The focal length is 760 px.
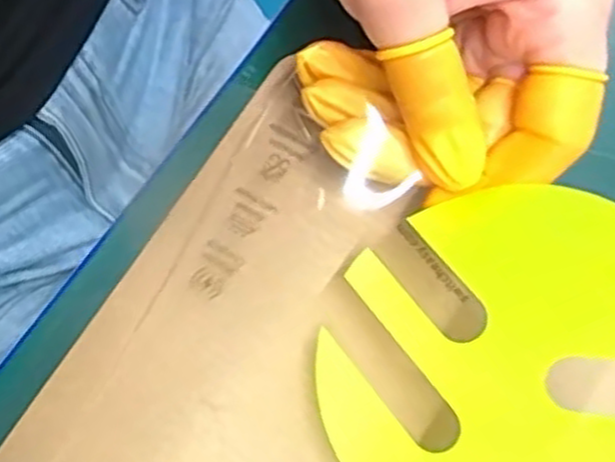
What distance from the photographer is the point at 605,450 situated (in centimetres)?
19.0

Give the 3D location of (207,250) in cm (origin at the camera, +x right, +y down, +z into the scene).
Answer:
(-3.0, 0.6, 22.3)

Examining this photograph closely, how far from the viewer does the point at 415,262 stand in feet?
0.733

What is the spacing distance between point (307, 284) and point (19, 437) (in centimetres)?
9.7

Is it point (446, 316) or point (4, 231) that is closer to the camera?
point (446, 316)

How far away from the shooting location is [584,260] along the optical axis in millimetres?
202

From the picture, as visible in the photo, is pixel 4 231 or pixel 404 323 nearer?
pixel 404 323

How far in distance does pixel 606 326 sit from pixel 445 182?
5.5cm

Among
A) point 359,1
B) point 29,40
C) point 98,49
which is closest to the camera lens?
point 359,1

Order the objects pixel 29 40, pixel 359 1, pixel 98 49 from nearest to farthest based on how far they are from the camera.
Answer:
pixel 359 1, pixel 29 40, pixel 98 49

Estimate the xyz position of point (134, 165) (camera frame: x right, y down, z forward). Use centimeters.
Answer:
(-9.3, -3.5, 39.7)

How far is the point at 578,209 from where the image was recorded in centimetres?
20.5

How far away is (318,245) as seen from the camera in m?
0.242

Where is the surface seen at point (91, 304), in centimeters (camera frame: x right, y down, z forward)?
(-6.6, 2.2, 22.6)

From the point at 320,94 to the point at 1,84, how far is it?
15.4 centimetres

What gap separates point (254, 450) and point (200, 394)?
2.2 centimetres

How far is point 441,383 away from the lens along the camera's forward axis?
21.2cm

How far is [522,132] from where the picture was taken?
0.715 feet

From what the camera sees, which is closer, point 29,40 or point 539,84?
point 539,84

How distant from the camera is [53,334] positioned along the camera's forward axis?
22.2cm

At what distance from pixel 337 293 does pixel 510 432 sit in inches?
2.45

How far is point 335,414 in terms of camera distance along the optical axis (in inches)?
8.45

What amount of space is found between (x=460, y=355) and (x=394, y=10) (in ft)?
0.301
